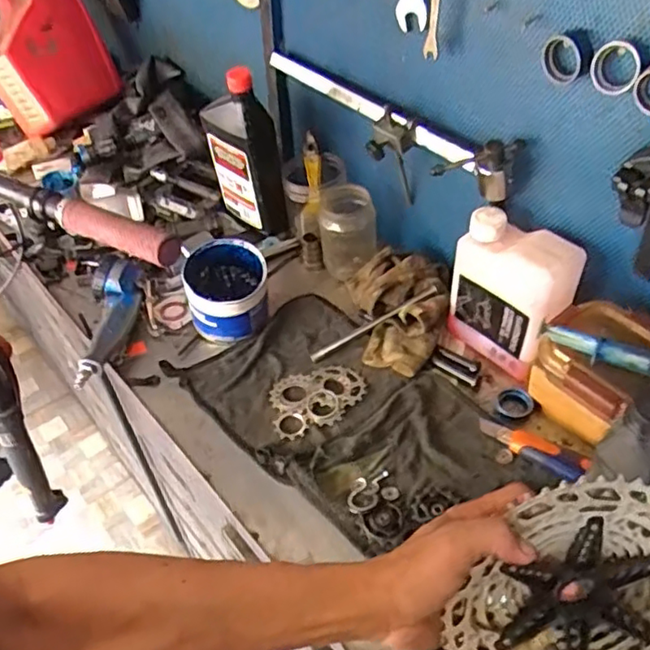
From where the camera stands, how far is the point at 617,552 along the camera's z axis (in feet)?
1.407

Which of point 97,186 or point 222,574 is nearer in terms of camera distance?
point 222,574

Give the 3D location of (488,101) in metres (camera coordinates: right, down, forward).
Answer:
(0.168, -0.229, 0.630)

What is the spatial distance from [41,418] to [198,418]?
125.2cm

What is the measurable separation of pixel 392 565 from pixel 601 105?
16.66 inches

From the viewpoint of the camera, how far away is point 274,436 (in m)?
0.680

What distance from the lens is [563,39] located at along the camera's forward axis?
516 millimetres

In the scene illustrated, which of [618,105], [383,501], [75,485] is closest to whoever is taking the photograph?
[618,105]

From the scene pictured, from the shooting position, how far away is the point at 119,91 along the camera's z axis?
1138mm

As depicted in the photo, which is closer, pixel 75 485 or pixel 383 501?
pixel 383 501

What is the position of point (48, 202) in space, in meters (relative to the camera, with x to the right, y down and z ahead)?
(-0.265, -0.117, 0.587)

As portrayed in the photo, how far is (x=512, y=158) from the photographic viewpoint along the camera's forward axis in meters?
0.614

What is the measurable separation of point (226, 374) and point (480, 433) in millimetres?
303

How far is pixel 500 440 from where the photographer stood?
65.5 centimetres

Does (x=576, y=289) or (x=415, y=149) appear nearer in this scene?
(x=576, y=289)

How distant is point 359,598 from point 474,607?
88mm

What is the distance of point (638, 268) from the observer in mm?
590

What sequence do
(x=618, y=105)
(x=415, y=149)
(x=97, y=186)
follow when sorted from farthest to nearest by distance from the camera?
(x=97, y=186) → (x=415, y=149) → (x=618, y=105)

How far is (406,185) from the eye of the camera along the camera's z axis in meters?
0.765

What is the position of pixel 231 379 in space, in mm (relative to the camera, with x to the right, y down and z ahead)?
(-112, 65, 733)

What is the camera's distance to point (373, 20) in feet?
2.324

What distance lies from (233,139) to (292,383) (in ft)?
1.098

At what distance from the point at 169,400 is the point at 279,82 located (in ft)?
1.525
